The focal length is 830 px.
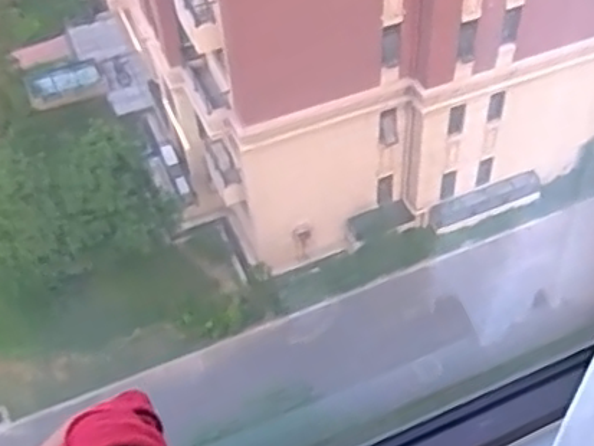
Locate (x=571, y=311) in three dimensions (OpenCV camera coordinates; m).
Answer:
(0.528, 0.170, 1.538)

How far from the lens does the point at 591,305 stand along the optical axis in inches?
59.86

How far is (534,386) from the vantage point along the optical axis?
149.9 centimetres

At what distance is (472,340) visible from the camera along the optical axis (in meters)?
1.633

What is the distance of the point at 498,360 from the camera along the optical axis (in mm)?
1573

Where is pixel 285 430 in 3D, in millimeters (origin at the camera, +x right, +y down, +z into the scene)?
(-20, 400, 1590)

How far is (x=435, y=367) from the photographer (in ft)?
5.309

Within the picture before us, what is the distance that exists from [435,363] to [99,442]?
1209 millimetres

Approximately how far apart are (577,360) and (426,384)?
29.5 centimetres

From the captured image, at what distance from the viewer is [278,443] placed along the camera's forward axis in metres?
1.562

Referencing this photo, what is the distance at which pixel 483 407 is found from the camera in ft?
4.904

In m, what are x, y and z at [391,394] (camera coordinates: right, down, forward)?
(0.189, 0.339, 1.610)

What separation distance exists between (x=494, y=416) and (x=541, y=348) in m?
0.165

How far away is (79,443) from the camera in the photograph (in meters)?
0.498

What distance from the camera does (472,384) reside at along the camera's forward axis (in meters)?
1.541
